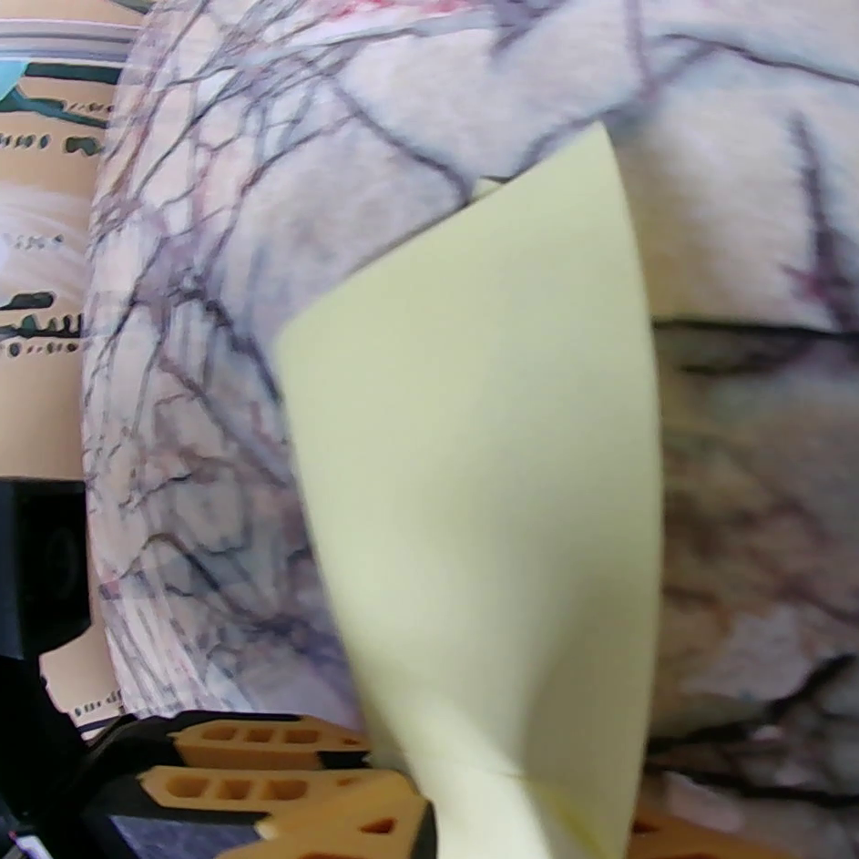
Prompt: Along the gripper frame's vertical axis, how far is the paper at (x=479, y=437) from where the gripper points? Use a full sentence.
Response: The up/down move of the end effector in its own frame that lines it up with the paper at (x=479, y=437) is 38 mm up.

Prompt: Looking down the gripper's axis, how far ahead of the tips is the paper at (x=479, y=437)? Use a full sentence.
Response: Moving straight along its axis, the tool tip reaches the level of the paper at (x=479, y=437) after 46 mm.

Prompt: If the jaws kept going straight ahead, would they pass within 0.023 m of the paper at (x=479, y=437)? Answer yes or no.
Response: no

